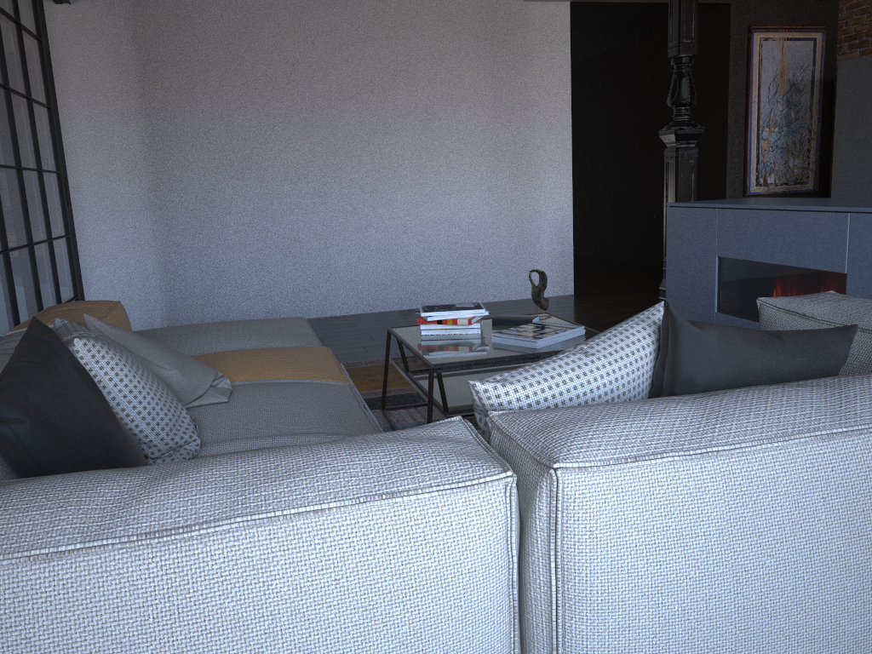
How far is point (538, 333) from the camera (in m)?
2.919
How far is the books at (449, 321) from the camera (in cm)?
319.0
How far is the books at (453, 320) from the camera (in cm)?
316.3
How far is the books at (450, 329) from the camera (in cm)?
319.4
